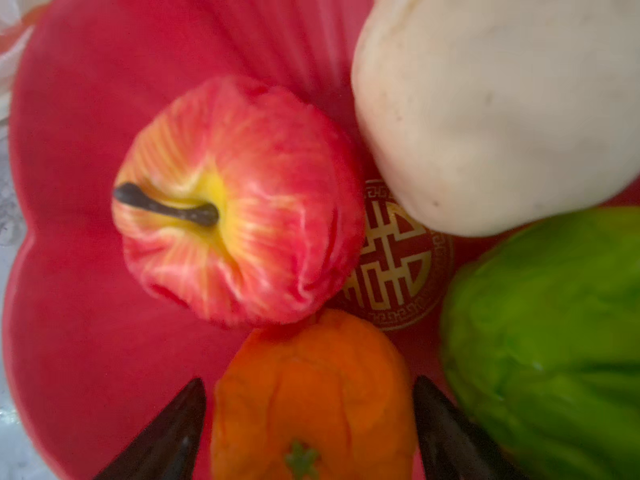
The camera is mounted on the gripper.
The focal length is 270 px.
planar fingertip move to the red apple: left 2 cm; up 7 cm
